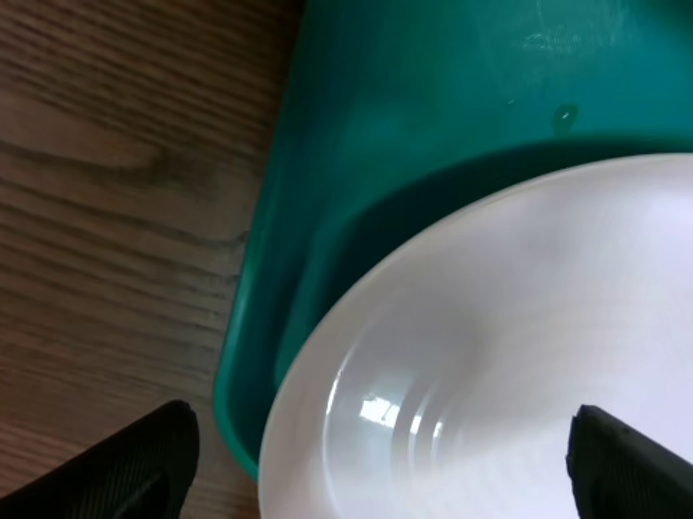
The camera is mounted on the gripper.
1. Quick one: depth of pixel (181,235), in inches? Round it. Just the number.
5
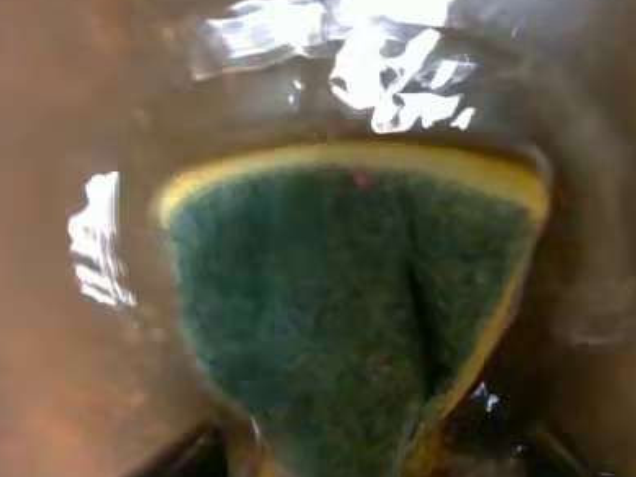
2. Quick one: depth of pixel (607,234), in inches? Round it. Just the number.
3
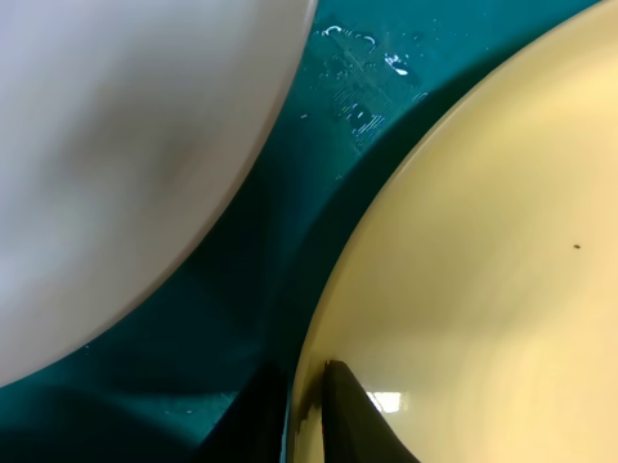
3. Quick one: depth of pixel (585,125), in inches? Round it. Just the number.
4
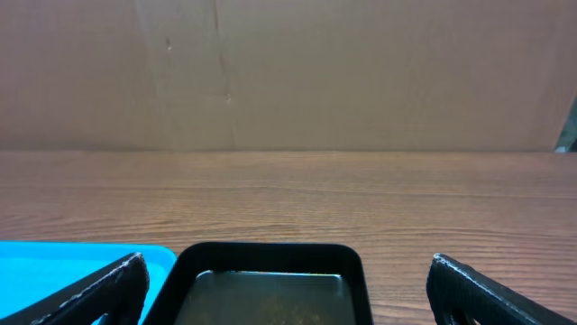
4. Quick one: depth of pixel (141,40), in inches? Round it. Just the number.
22
